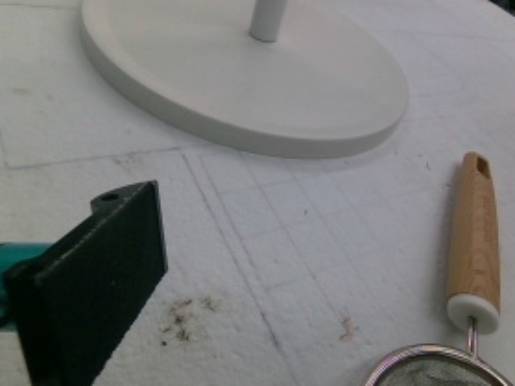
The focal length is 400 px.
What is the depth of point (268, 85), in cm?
22.3
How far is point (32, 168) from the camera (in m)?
0.15
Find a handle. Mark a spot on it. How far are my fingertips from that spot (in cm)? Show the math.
Where the fingertips would meet: pixel (344, 205), depth ~ 11.4 cm
Handle: pixel (475, 257), depth ~ 16.6 cm
Forward = object depth - fingertip depth = 16.6 - 11.4 = 5.2 cm
Right of the fingertips ~ 5.9 cm
Down from the fingertips ~ 2.5 cm
Straight-line distance = sqrt(forward**2 + right**2 + down**2) = sqrt(5.2**2 + 5.9**2 + 2.5**2) = 8.3 cm
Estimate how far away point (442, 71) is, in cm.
35.6
